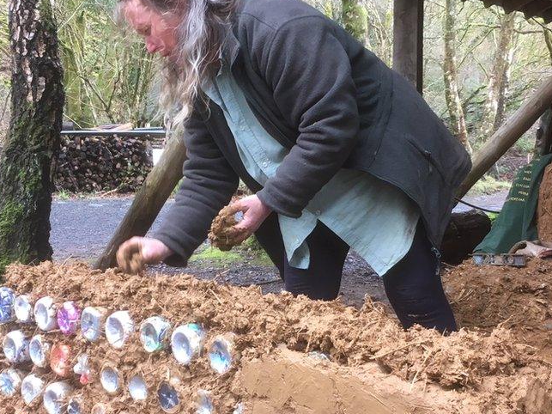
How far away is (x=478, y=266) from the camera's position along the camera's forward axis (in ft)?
10.3

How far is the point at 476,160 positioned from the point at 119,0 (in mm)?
3527

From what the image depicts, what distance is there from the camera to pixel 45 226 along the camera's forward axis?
14.2 ft

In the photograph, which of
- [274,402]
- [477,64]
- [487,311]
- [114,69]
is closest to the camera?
[274,402]

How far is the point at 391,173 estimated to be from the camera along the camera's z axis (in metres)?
1.60

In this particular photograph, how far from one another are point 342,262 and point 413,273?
12.8 inches

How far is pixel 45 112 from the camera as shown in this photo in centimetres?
421

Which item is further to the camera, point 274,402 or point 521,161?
point 521,161

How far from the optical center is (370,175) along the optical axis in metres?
1.70

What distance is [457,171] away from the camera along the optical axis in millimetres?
1754

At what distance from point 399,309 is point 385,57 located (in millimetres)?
14764

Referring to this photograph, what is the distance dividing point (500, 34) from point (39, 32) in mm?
14065

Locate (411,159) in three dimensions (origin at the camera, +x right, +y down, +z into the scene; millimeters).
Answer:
(351, -124, 1631)

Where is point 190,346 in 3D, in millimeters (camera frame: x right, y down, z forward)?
(-210, 340, 1513)

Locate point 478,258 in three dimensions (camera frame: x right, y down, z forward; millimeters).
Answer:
(1077, 271, 3373)

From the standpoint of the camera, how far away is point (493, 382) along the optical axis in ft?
3.82

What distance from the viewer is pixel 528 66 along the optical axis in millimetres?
19188

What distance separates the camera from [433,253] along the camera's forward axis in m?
1.78

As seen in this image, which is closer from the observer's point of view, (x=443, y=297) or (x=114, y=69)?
(x=443, y=297)

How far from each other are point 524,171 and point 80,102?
43.6 feet

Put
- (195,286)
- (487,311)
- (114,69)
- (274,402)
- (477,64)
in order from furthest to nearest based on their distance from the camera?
(477,64)
(114,69)
(487,311)
(195,286)
(274,402)

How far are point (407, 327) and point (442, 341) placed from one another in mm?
570

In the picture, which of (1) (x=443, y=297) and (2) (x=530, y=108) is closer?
(1) (x=443, y=297)
